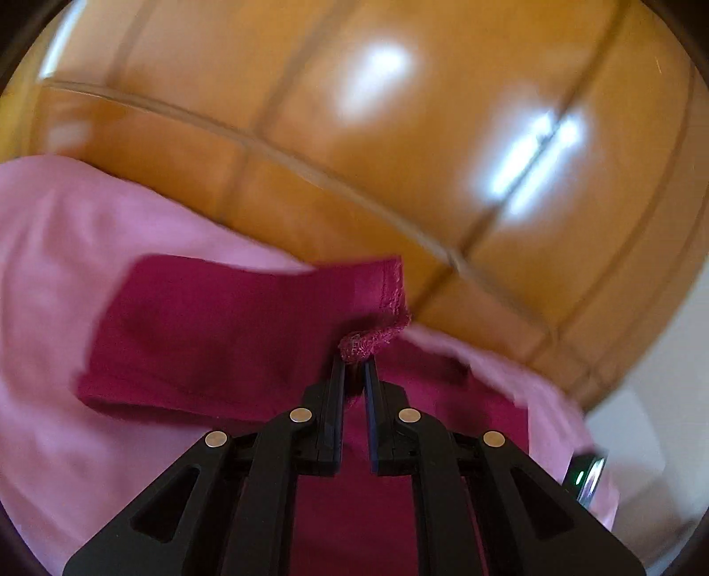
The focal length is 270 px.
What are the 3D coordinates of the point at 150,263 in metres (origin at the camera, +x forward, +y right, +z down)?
(0.244, -0.231, -0.037)

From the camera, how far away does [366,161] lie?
385 millimetres

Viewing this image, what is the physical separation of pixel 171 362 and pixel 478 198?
1.591 ft

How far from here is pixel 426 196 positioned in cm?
41.5

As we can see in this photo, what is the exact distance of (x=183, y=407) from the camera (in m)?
0.177

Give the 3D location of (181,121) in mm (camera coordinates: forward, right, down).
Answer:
(313, -288, -288)

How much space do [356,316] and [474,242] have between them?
0.390m

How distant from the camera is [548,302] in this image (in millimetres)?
534

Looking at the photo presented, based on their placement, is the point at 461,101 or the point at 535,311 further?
the point at 535,311

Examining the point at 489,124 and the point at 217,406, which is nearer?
the point at 217,406

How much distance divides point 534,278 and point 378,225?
360 millimetres

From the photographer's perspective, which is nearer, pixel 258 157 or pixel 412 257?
pixel 258 157

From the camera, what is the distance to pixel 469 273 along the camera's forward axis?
49.3cm

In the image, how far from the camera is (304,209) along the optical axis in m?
0.417

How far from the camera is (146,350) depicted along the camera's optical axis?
0.182m

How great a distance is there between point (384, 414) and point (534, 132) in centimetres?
51.0

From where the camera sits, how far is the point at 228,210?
1.333 ft
